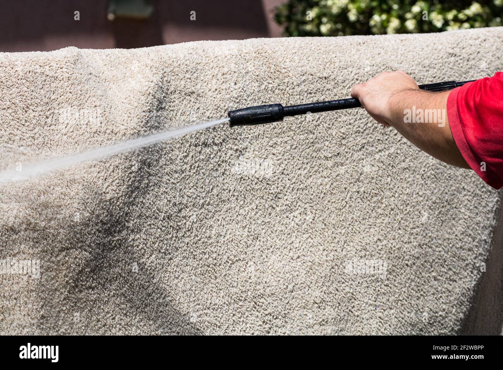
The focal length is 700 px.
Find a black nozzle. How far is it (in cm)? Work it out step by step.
Position in the image: (311, 107)
Edge pixels: (231, 119), (470, 81)
Size in pixels = √((470 - 231)² + (119 - 81)²) = 242 px
Real size ≈ 44.0 cm
Distance from the camera = focal length · real size / size in pixels = 700 · 44.0 / 242 = 127.3 cm
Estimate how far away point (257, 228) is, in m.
1.474
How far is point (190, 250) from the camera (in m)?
1.434
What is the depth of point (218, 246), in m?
1.452
